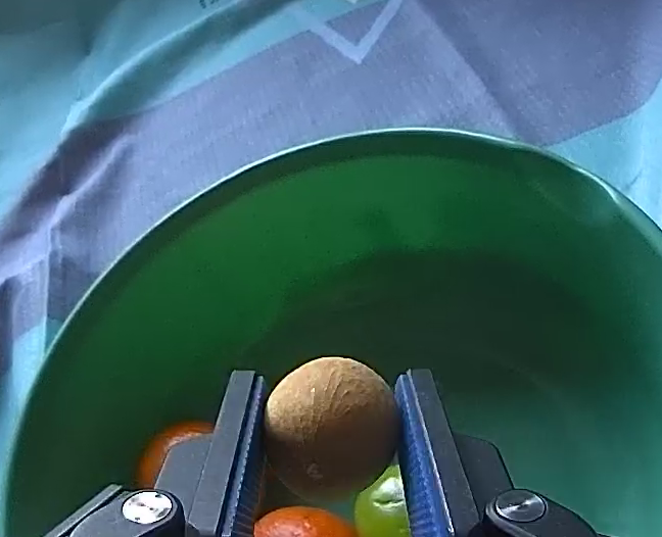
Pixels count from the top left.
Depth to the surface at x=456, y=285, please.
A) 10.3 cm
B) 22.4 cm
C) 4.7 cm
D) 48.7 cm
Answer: B
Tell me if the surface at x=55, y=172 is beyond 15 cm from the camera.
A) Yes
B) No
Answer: A
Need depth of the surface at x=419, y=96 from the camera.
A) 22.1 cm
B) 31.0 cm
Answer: B
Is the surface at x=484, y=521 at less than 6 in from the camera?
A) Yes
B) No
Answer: A
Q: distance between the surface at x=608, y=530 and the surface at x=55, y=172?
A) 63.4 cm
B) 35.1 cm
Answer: B
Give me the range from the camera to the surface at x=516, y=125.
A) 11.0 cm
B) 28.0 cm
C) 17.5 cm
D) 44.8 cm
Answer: B
